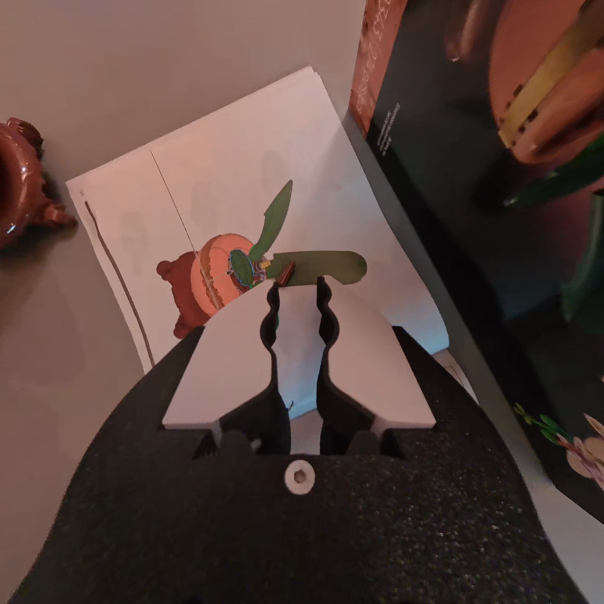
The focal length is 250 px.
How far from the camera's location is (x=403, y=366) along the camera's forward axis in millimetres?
78

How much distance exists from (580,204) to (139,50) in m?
0.251

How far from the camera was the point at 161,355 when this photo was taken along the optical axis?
0.531 feet

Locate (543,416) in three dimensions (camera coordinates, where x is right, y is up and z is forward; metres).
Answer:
(0.120, -0.057, 0.126)

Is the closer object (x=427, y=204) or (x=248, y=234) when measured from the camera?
(x=427, y=204)

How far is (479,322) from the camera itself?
0.458 ft

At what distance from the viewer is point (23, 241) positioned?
0.552 ft

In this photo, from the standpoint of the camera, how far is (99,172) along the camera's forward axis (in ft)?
0.548

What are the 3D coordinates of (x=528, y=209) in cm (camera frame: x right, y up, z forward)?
(7.3, 3.0, 8.2)

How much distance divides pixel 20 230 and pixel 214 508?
19.8 cm

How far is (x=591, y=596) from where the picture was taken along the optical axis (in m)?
0.148

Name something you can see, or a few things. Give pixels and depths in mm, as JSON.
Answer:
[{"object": "open instruction booklet", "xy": [228, 183], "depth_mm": 163}, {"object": "grey tabletop", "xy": [81, 81], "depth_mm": 169}, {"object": "glossy brown pot-stand build", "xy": [23, 189], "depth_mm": 143}, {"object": "dark set box", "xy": [474, 212], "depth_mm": 105}]

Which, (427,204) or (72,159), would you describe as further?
(72,159)

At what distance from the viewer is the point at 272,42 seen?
6.49 inches

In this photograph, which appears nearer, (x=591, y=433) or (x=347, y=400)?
(x=347, y=400)

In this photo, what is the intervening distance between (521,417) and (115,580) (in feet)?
0.624

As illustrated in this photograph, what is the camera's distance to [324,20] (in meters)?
0.164
